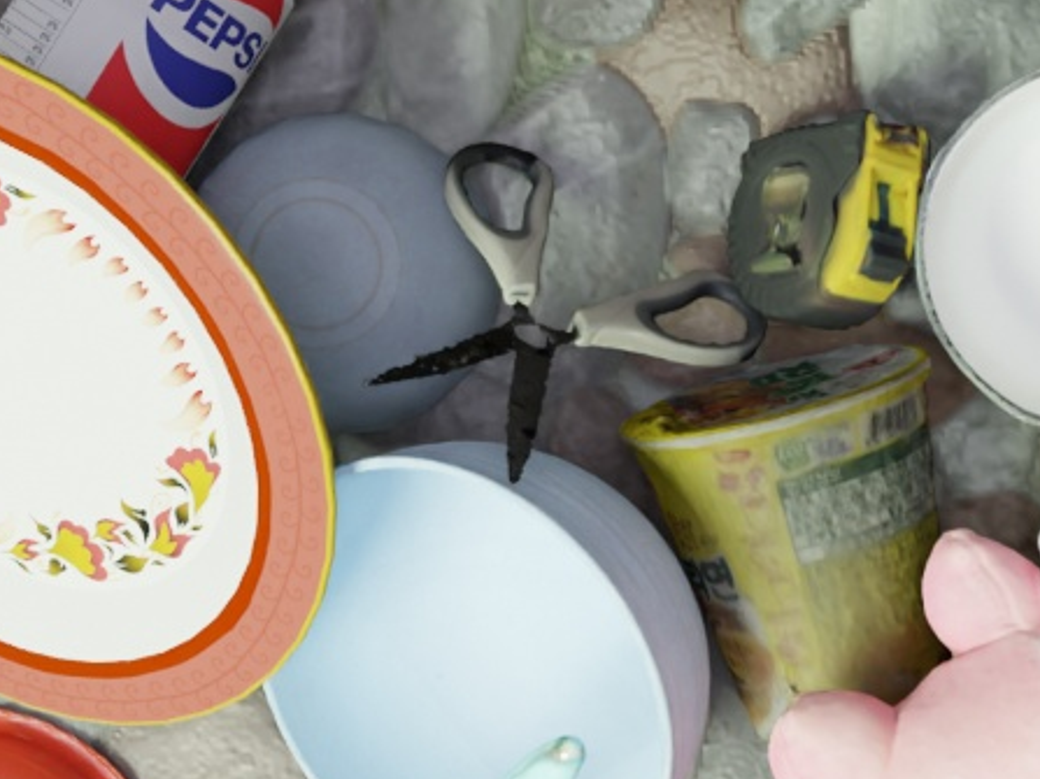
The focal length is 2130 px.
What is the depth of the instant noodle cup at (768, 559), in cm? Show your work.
Endpoints: (760, 366), (760, 731)
Physical size ≈ 11.5 cm
Size in the image = 731 − 366 = 365 px
Depth = focal length × physical size ÷ size in the image = 2130 × 11.5 ÷ 365 = 67.1 cm
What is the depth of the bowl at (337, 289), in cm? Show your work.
Endpoints: (270, 127), (428, 412)
Physical size ≈ 10.5 cm
Size in the image = √((428 − 270)² + (412 − 127)²) = 326 px
Depth = focal length × physical size ÷ size in the image = 2130 × 10.5 ÷ 326 = 68.6 cm
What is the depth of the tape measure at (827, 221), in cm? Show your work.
Endpoints: (841, 114), (841, 329)
Physical size ≈ 6.8 cm
Size in the image = 329 − 114 = 215 px
Depth = focal length × physical size ÷ size in the image = 2130 × 6.8 ÷ 215 = 67.4 cm
